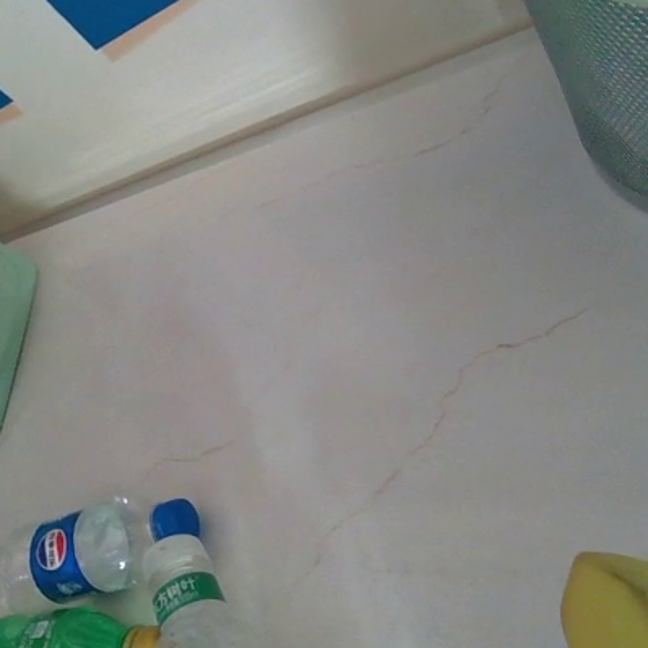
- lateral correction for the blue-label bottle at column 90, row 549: Left
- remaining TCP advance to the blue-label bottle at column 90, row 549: 24 cm
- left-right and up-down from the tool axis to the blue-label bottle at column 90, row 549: 10 cm left, 22 cm down
